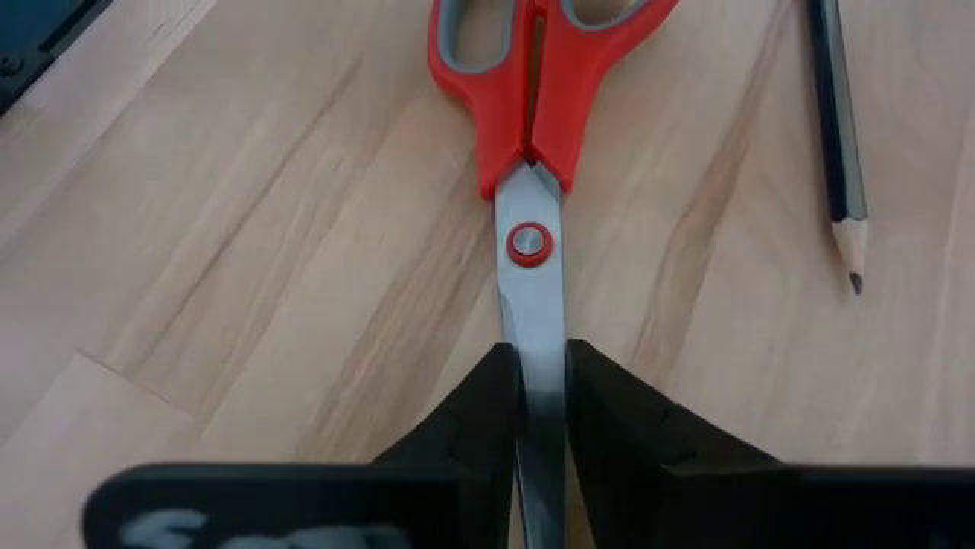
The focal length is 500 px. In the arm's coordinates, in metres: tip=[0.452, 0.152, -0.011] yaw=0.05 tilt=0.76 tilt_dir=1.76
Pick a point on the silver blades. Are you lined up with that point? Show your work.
Silver blades: at (532, 330)
Where the gripper would land, going straight down: (536, 360)
Offset right in the image ≈ -0.001 m
Offset up in the image ≈ 0.004 m
Image right, in the arm's axes = (cos(yaw), sin(yaw)) = (cos(0.05), sin(0.05)) = (0.999, 0.050)
Image up, in the arm's axes = (-sin(yaw), cos(yaw)) = (-0.050, 0.999)
Move = offset right × image right + offset up × image up = -0.001 × (0.999, 0.050) + 0.004 × (-0.050, 0.999) = (-0.001, 0.004) m
Target = tip + move = (0.452, 0.152) + (-0.001, 0.004) = (0.451, 0.156) m
Distance to move = √((-0.001)² + 0.004²) = 0.004 m
Lined up (within 0.02 m)? 0.004 < 0.02, so yes
